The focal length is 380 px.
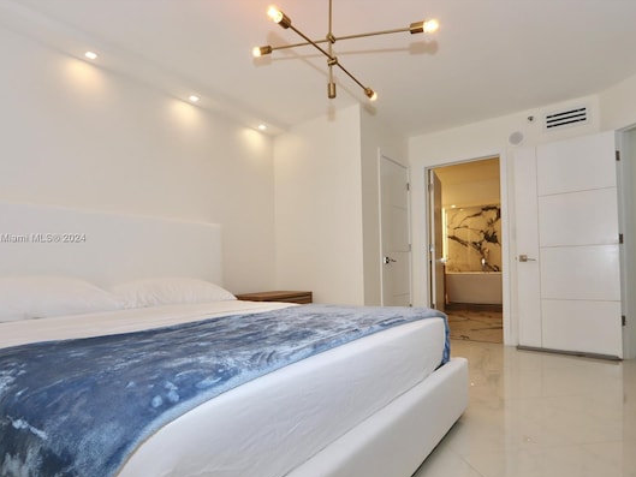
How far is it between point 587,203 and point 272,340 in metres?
3.61

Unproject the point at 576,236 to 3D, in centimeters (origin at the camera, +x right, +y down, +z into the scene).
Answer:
(248, -2, 368)

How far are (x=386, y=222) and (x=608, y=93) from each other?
7.85ft

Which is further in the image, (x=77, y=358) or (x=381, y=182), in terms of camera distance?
(x=381, y=182)

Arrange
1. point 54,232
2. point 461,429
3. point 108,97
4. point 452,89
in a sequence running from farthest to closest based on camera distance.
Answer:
point 452,89 → point 108,97 → point 54,232 → point 461,429

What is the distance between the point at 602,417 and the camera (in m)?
2.14

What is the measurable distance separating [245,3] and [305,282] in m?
2.70

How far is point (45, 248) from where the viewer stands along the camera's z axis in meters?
2.42

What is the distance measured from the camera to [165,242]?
10.2ft

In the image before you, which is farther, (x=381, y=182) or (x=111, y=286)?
(x=381, y=182)

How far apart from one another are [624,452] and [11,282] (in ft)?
10.3

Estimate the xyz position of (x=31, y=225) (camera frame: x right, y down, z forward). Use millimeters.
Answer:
(-1781, -82, 2368)

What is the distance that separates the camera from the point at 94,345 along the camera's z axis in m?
1.33

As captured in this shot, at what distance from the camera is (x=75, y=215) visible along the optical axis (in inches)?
101

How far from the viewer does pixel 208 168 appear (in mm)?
3686

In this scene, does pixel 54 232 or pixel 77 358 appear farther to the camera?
pixel 54 232

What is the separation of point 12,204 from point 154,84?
1.49 metres

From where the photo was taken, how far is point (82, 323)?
1.85 meters

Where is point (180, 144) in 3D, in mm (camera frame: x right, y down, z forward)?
(-1241, -848, 3451)

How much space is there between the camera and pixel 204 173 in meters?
3.64

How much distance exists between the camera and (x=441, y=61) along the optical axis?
10.1ft

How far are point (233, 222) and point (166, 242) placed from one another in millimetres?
906

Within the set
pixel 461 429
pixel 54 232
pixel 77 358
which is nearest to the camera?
pixel 77 358
